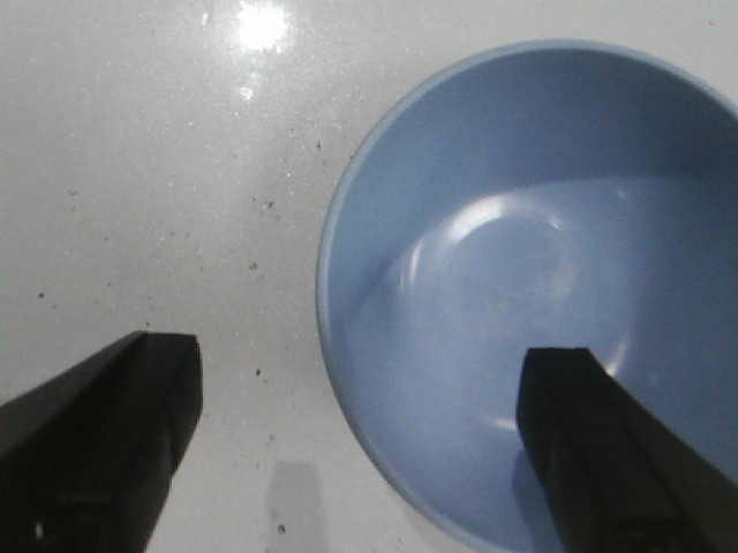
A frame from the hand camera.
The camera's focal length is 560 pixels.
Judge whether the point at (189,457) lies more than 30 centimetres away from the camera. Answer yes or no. No
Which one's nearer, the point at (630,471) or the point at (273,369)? point at (630,471)
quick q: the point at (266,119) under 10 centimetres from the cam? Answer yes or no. No
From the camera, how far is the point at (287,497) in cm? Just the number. 19.8
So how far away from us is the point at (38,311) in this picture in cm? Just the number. 20.4
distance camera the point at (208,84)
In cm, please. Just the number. 21.5
